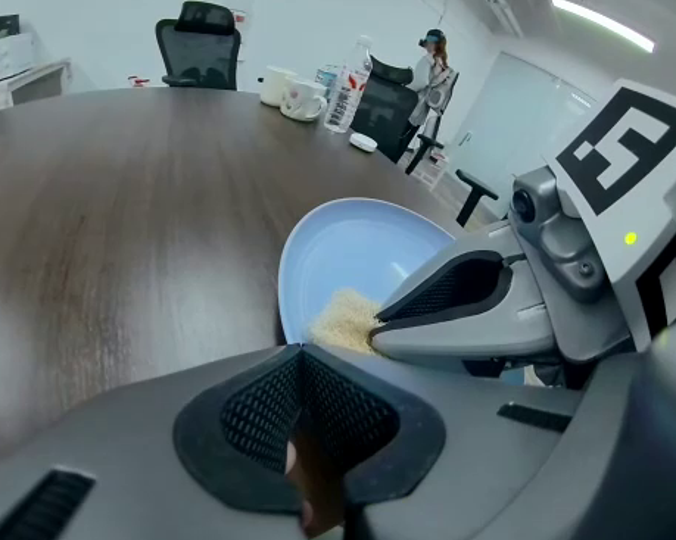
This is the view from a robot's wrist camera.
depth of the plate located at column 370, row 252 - 9.5 in
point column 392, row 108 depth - 56.7 in
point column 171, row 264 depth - 5.8 in
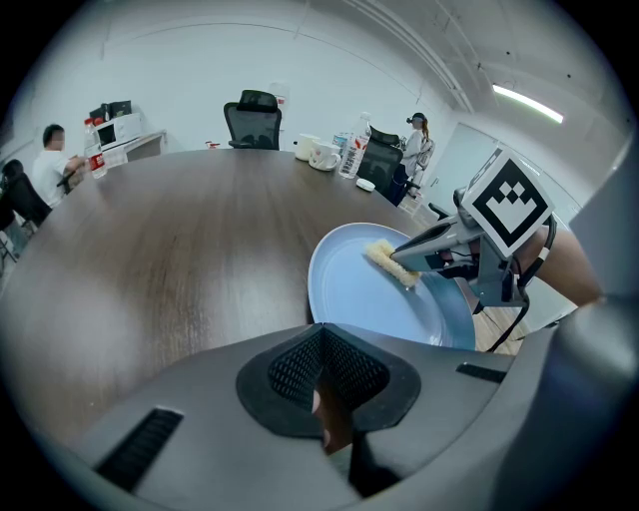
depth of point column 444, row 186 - 123.0 in
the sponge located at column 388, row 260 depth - 8.3 in
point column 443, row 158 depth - 118.6 in
